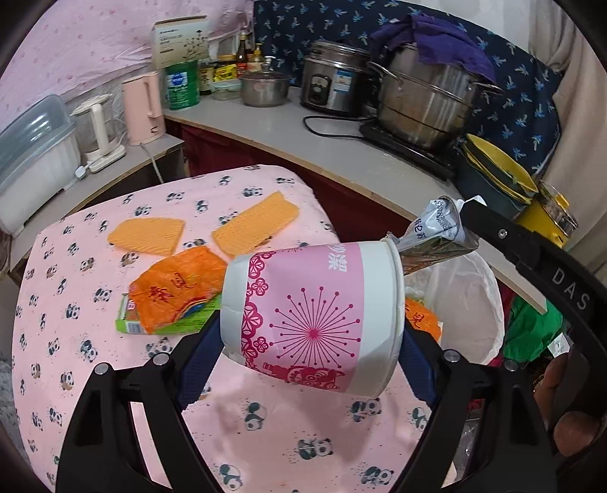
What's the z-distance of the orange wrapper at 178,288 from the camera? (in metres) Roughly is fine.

0.24 metres.

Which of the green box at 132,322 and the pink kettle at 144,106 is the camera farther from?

The pink kettle.

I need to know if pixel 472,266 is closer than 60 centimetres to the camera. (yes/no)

Yes.

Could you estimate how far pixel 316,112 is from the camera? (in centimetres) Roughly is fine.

71 centimetres.

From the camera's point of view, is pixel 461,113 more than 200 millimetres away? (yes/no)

Yes.

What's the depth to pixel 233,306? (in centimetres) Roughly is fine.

10 centimetres.

